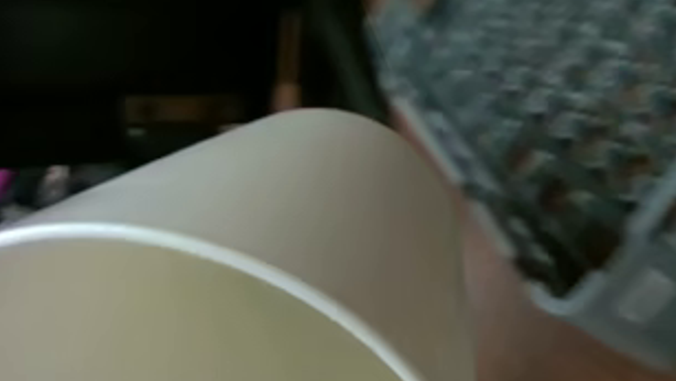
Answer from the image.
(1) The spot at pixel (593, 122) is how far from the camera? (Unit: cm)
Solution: Looks like 53.1 centimetres.
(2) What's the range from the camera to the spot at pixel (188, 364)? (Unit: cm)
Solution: Estimated at 13.7 centimetres.
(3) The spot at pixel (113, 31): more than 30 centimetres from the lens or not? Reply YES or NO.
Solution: NO.
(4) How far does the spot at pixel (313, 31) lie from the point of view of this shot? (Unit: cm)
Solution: The camera is 21.7 centimetres from the spot at pixel (313, 31).
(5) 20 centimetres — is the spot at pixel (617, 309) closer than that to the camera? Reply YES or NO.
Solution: NO.
